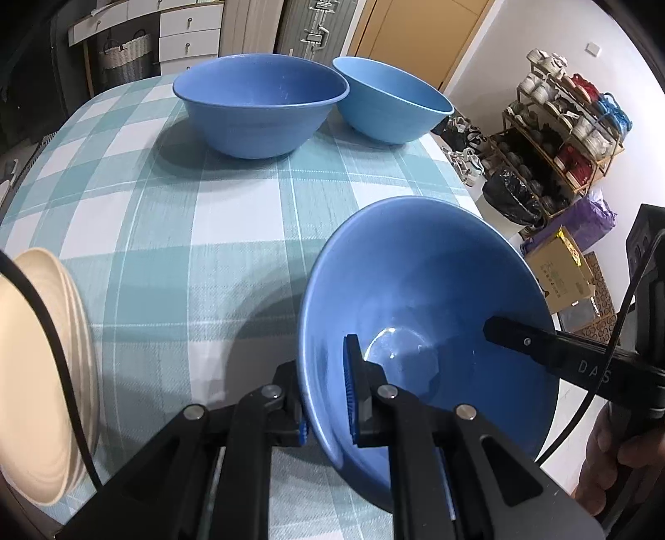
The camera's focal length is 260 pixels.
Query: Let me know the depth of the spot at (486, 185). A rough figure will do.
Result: It's 0.85 m away.
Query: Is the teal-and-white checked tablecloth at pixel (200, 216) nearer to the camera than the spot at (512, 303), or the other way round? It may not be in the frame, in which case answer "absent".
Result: Pretty sure it's the spot at (512, 303).
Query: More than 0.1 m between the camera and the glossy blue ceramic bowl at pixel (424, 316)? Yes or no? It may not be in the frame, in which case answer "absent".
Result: yes
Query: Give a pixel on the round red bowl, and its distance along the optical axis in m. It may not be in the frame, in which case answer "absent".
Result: absent
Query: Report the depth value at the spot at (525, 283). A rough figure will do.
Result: I'd estimate 0.14 m.
